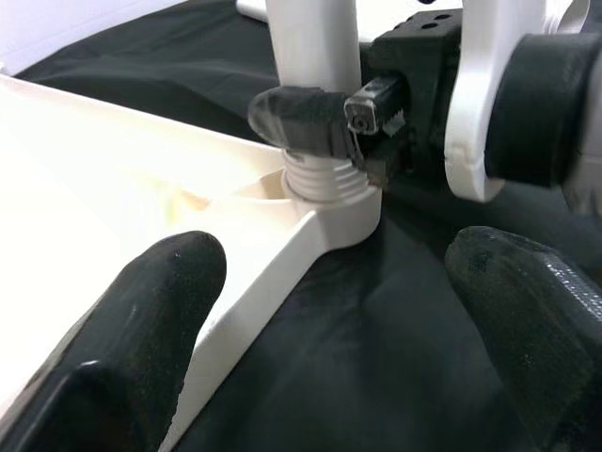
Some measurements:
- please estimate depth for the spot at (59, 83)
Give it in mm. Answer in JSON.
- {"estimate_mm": 358}
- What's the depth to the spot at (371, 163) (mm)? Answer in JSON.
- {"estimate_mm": 131}
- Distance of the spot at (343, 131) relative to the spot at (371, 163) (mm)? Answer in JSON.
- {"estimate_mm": 15}
